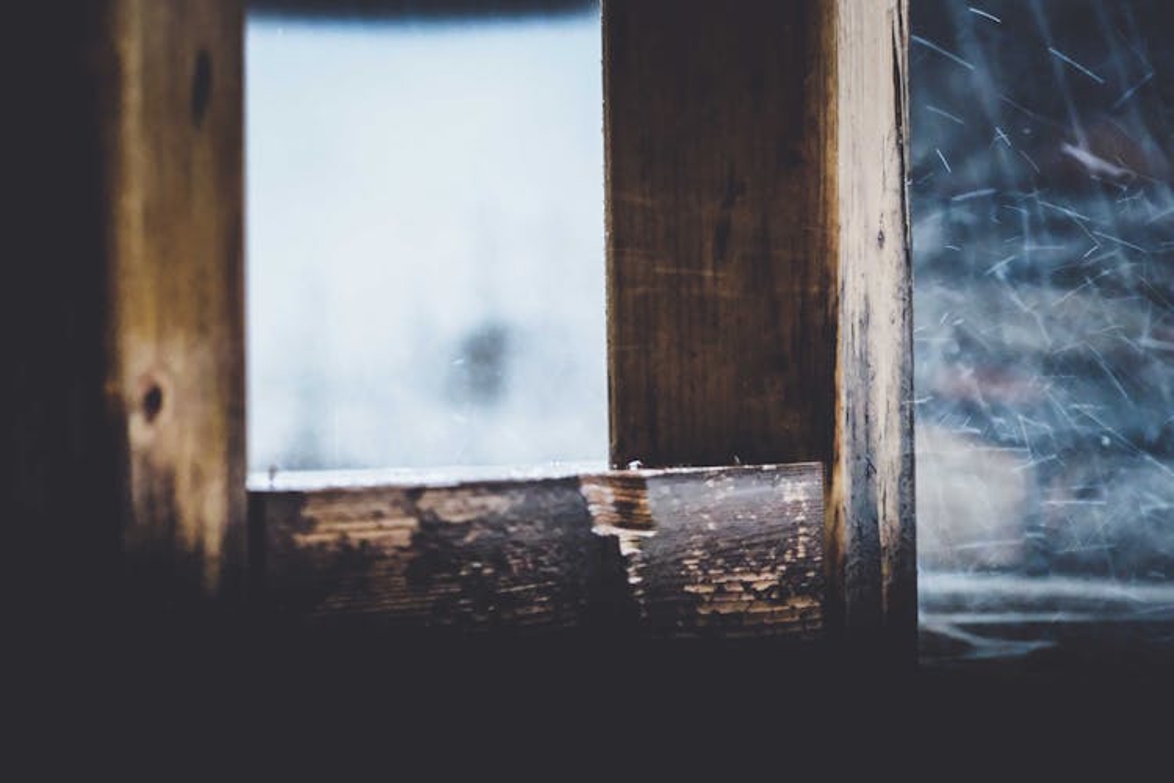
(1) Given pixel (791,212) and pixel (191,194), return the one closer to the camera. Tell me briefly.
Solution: Pixel (191,194), by the look of it.
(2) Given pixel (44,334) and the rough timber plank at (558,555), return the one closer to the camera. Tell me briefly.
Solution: Pixel (44,334), by the look of it.
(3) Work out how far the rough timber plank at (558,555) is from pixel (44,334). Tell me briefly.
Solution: ~355 millimeters
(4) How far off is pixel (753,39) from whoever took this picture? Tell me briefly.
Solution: The camera is 950 millimeters from pixel (753,39).
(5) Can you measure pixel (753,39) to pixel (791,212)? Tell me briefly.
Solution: It comes to 139 millimeters.
